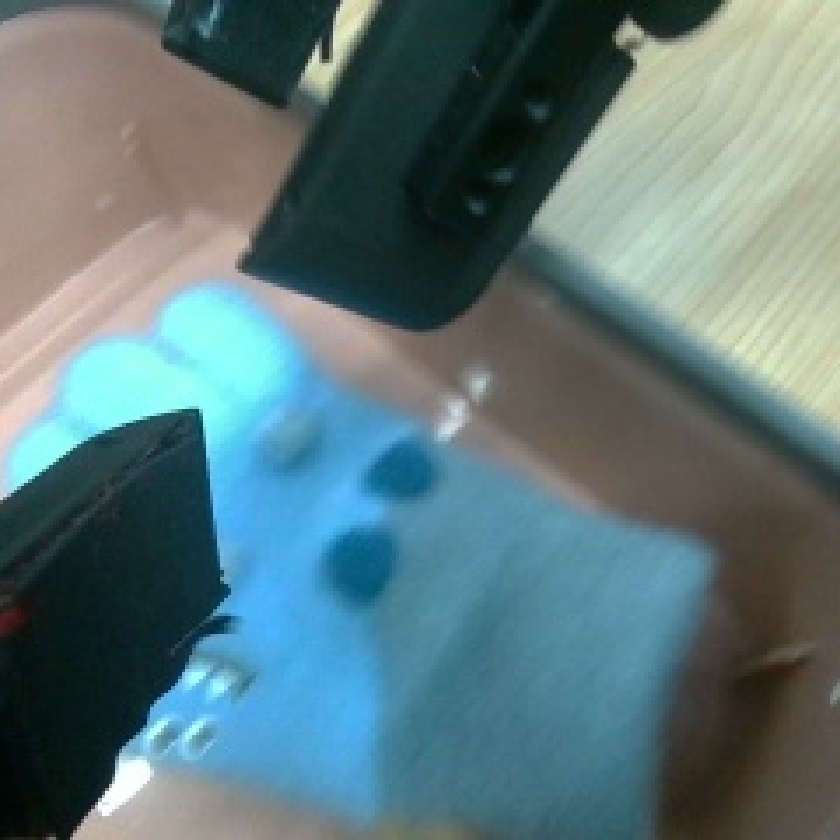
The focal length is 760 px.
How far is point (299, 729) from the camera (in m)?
0.13
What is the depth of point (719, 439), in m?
0.14
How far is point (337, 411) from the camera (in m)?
0.15
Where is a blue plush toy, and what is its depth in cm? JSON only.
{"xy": [435, 684], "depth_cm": 13.4}
